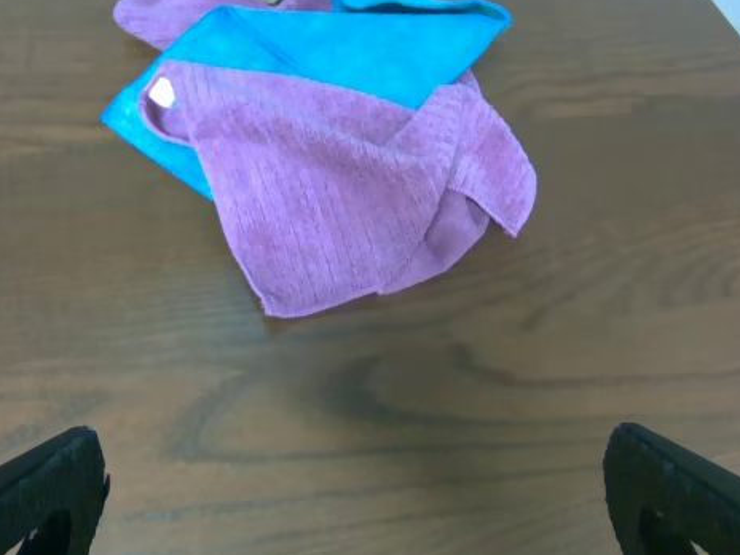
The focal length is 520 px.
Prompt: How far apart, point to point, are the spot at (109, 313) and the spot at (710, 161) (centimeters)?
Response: around 47.5 cm

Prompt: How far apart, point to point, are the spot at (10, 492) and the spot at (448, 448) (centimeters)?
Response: around 25.6 cm

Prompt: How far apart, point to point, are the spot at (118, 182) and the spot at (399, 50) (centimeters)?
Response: around 22.3 cm

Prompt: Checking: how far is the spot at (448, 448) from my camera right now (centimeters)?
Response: around 29.7 cm

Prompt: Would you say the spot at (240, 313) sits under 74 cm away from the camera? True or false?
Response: true

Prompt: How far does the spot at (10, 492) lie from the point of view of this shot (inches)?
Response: around 2.7 in

